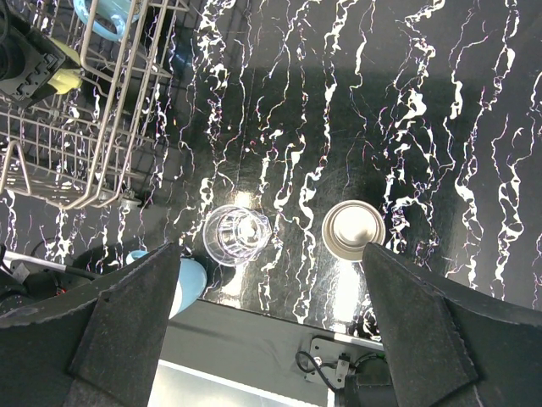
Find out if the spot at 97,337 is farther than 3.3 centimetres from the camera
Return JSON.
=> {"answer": true}
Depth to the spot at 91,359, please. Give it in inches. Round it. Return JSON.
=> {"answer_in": 3}
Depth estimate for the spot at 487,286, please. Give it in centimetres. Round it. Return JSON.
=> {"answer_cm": 45}
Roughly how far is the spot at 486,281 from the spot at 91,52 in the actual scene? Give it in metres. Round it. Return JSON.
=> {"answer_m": 0.76}
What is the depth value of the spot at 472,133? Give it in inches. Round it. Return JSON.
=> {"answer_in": 18}
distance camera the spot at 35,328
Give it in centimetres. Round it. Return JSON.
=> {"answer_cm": 6}
